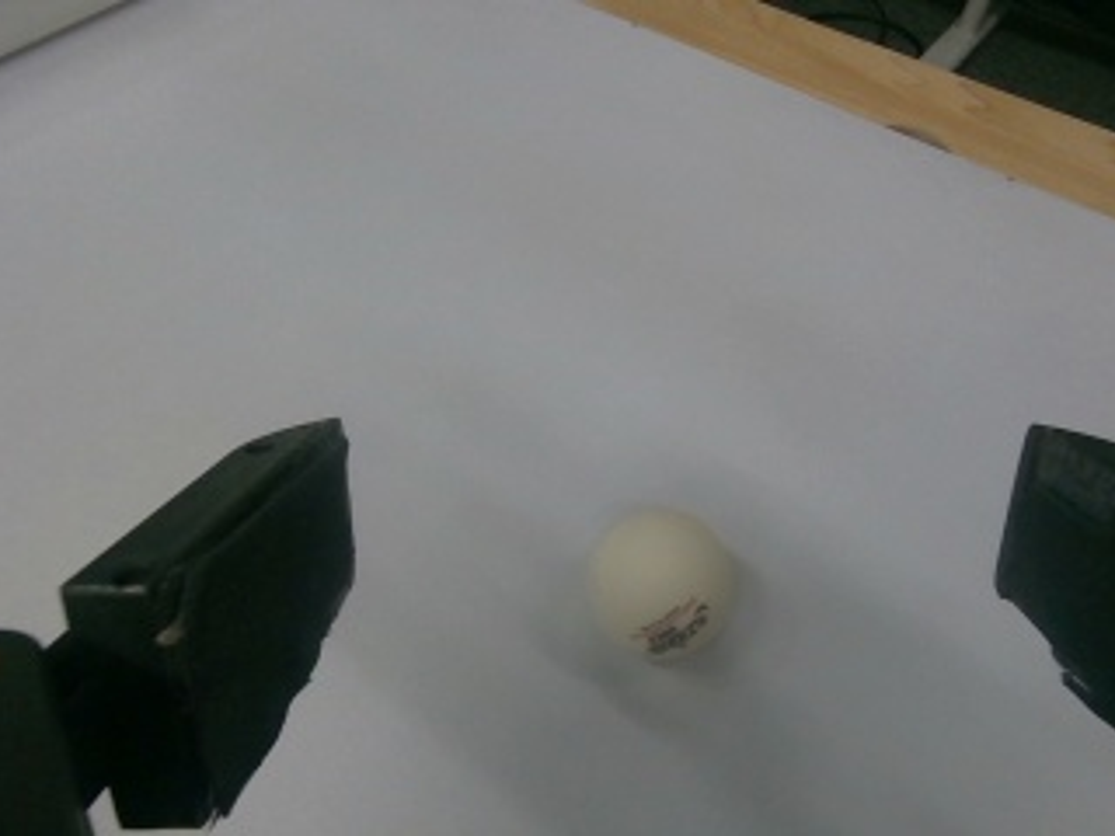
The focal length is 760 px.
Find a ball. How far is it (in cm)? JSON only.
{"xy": [663, 583], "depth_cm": 18.9}
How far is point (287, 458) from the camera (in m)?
0.078
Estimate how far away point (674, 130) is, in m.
0.348
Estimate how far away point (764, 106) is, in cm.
36.0
